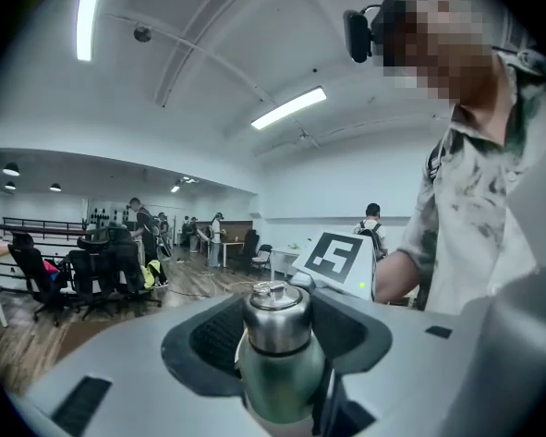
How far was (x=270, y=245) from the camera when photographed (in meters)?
4.024

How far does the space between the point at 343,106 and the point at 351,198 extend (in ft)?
5.885

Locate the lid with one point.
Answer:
[275,316]

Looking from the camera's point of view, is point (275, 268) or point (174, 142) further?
point (275, 268)

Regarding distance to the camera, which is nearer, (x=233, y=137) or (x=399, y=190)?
(x=399, y=190)

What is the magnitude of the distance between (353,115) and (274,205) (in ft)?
9.326

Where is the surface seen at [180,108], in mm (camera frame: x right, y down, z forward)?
(-1988, -2364, 2246)

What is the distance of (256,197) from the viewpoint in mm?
4135

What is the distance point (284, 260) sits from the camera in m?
3.741

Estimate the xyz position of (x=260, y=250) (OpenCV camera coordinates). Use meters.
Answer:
(-0.349, 0.933, 3.950)

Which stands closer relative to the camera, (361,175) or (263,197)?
(361,175)

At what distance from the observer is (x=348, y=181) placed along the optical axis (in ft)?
8.807

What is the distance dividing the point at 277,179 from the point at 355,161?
6.745 feet

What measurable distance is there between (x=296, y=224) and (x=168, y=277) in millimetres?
3468

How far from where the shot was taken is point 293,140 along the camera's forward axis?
3115 millimetres

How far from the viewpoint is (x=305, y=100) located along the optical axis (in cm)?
157.3

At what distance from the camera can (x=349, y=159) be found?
104.84 inches

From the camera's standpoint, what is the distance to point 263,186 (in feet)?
13.686
